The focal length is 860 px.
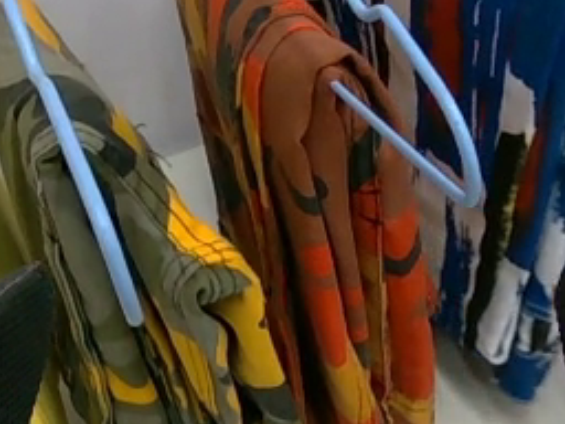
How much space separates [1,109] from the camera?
0.388 meters

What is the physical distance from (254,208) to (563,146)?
0.501 ft

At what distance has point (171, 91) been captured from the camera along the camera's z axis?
0.792 meters

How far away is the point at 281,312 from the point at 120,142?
0.129 m

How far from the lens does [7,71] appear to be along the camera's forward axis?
1.294 feet

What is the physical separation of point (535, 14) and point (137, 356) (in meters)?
0.243

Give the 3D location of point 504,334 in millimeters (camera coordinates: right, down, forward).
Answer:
(128, 70, 495)

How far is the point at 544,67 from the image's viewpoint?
39.2cm

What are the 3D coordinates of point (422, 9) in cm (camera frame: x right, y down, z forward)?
(7.3, -10.5, 44.1)

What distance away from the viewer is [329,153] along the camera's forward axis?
1.136 ft

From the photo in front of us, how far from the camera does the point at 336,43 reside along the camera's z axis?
339mm

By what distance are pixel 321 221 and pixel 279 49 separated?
0.242 ft

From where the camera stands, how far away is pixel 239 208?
0.439m

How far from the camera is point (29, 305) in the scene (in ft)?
0.453

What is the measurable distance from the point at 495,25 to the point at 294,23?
109 mm

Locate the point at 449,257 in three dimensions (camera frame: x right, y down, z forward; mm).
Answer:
(99, 26, 510)

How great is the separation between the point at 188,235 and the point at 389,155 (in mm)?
89

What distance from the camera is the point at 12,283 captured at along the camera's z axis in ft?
0.445
